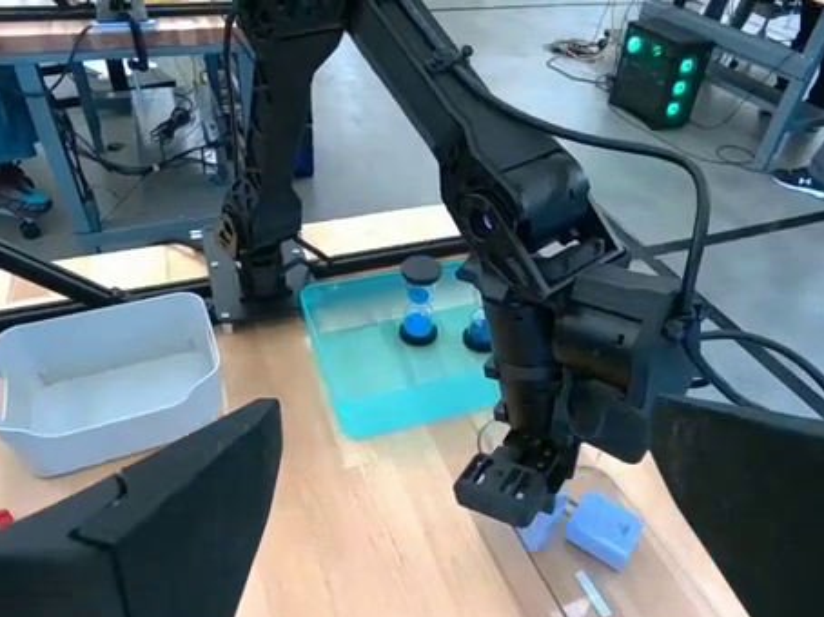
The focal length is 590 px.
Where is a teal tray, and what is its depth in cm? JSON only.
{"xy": [398, 401], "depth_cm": 58.3}
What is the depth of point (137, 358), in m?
0.638
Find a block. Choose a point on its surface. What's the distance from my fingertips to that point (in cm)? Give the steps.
Where the fingertips would meet: pixel (475, 421), depth ~ 10.9 cm
Block: pixel (605, 527), depth ~ 50.4 cm
Ahead = object depth - fingertip depth = 50.4 - 10.9 = 39.5 cm
Right of the fingertips ~ 15.0 cm
Down from the fingertips ~ 15.8 cm
Total distance = sqrt(ahead**2 + right**2 + down**2) = sqrt(39.5**2 + 15.0**2 + 15.8**2) = 45.1 cm
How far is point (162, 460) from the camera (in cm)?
7.8
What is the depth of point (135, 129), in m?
2.595
